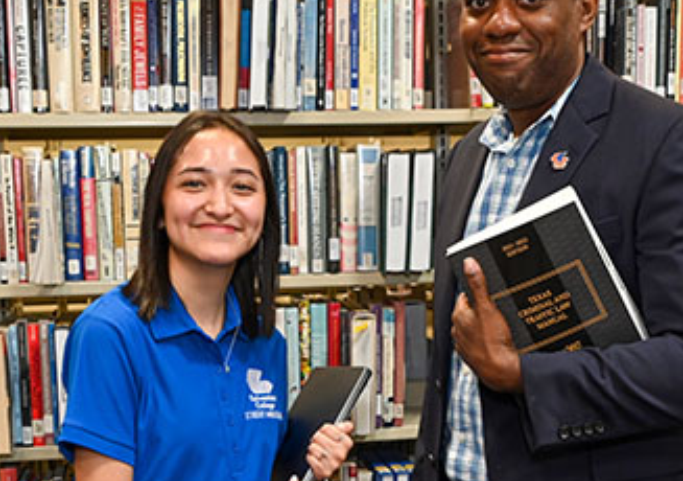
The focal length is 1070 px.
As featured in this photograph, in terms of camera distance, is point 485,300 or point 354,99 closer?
point 485,300

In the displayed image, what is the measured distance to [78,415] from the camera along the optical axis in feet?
5.05

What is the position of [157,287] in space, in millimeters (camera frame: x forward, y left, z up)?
(1640, 278, -72)

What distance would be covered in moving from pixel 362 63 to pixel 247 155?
2.72 ft

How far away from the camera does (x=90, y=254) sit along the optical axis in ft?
7.66

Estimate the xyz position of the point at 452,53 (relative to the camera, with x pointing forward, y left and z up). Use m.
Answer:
(2.51, -0.26, 0.43)

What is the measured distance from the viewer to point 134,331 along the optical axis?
158 cm

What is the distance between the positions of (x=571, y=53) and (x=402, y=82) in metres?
0.83

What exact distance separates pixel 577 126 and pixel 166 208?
635mm

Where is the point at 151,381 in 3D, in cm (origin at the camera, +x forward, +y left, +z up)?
(158, 28, -21)

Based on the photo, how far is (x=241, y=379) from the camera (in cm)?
170

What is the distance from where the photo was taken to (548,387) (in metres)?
1.46

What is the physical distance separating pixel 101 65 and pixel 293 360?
2.49 feet

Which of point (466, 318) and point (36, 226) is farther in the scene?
point (36, 226)

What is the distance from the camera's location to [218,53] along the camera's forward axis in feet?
7.86

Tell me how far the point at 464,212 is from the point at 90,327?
25.6 inches

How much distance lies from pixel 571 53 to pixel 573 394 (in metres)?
0.54

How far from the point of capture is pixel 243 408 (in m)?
1.69

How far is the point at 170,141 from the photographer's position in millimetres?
1691

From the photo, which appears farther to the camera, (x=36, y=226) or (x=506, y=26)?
(x=36, y=226)

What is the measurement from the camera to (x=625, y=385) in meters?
1.44
